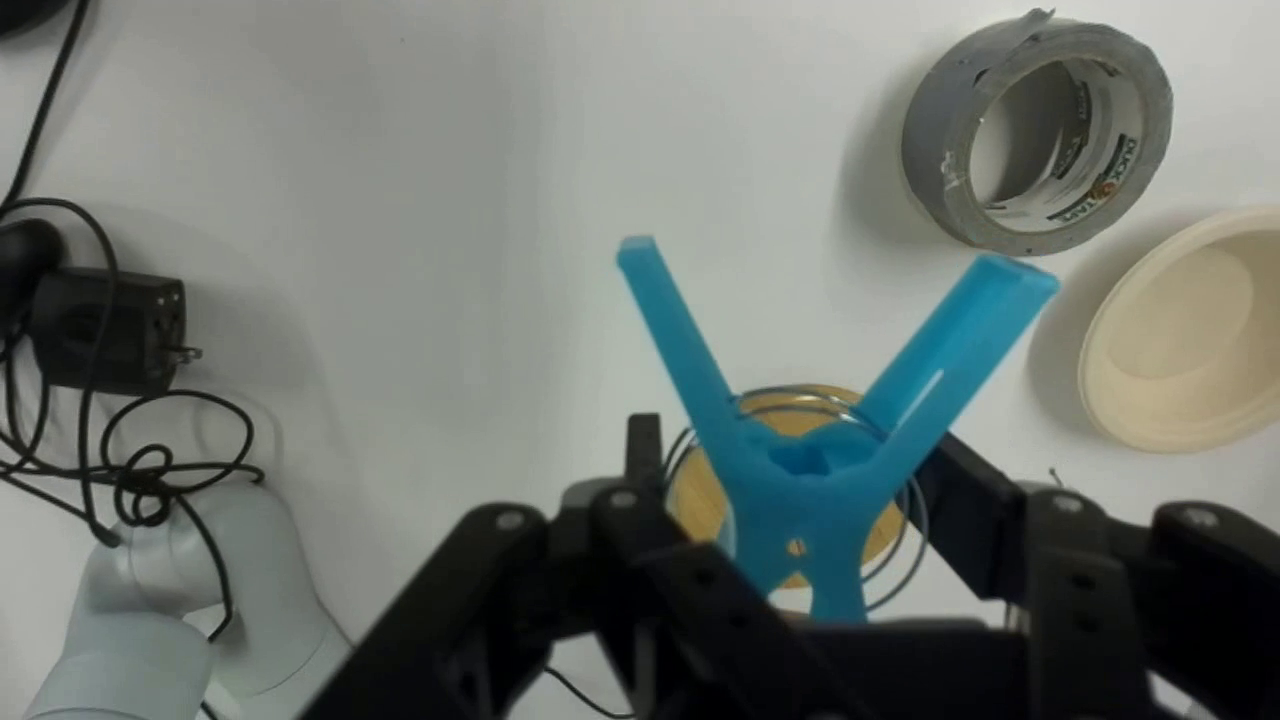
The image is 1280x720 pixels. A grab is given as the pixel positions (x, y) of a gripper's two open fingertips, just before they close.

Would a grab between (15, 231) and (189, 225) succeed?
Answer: No

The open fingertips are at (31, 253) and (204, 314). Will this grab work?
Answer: Yes

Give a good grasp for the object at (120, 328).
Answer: [[28, 306], [199, 303]]

